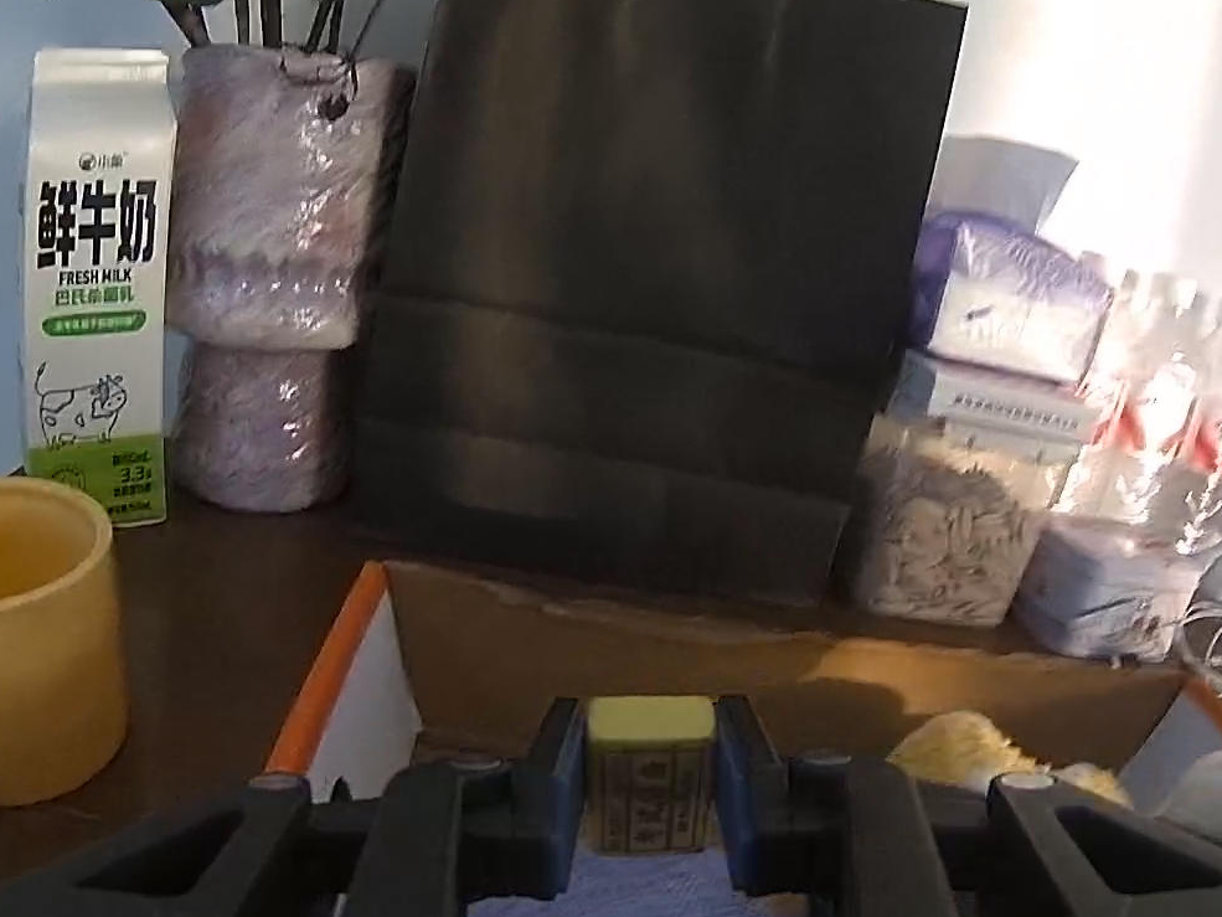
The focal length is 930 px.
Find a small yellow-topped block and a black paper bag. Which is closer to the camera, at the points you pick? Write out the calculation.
Small yellow-topped block: at (649, 772), depth ~ 12.7 cm
Black paper bag: at (659, 261), depth ~ 43.9 cm
Comparison: 12.7 < 43.9
Answer: small yellow-topped block
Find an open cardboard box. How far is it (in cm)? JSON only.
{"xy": [783, 670], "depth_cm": 31.9}
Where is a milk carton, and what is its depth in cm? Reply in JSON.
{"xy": [101, 286], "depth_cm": 36.5}
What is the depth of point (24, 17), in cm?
44.8
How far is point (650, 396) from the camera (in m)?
0.46
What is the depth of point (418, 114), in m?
0.41
